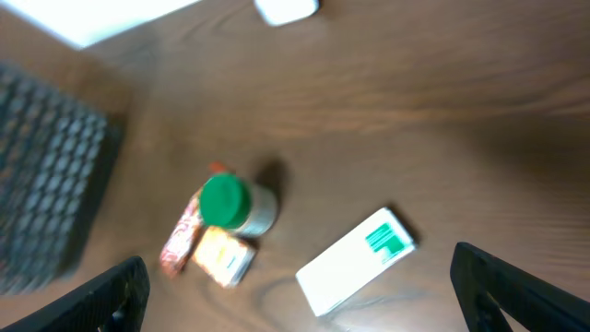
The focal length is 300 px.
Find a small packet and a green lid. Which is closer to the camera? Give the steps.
Small packet: at (224, 254), depth ≈ 38.9 cm
Green lid: at (226, 201), depth ≈ 34.0 cm
Comparison: 34.0 < 38.9
Answer: green lid
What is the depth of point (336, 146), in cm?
38.9
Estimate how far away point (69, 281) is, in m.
0.58
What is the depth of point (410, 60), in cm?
37.4
